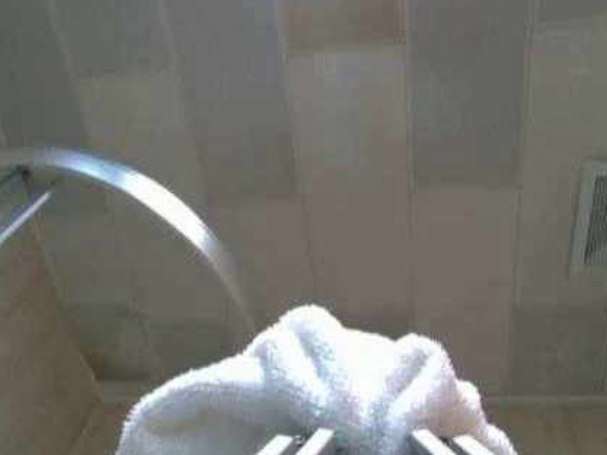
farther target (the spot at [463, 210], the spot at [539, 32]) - the spot at [463, 210]
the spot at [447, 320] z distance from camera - 1.50 meters
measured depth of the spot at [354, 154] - 1.36 meters
